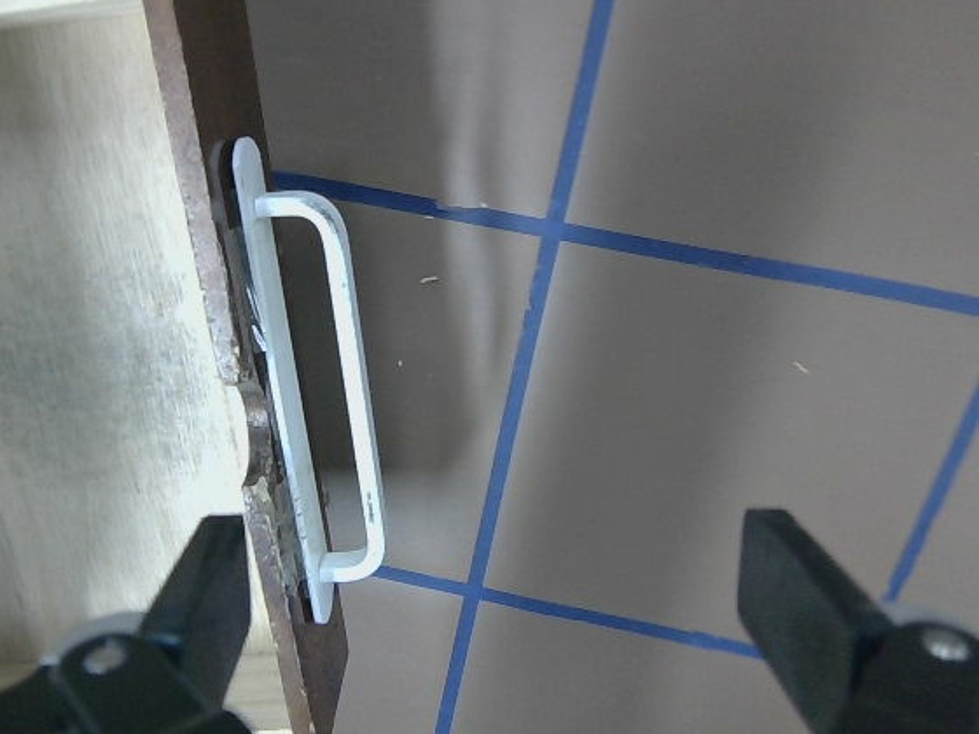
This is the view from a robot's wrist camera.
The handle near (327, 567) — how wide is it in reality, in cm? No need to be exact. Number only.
4
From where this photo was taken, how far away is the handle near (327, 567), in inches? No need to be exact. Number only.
14
